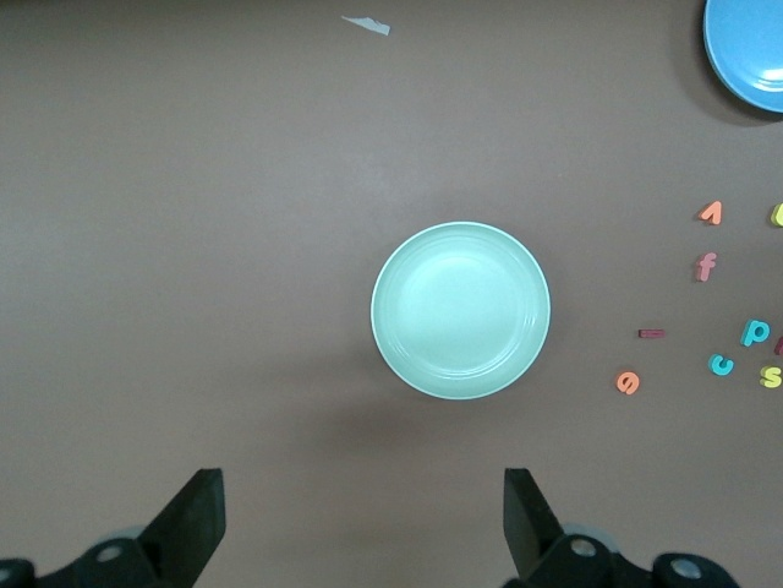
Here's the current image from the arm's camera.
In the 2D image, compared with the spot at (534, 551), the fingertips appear higher.
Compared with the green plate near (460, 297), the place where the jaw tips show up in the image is lower.
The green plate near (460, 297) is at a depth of 53.8cm.
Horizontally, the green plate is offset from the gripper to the right.
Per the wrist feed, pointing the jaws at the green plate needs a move up.
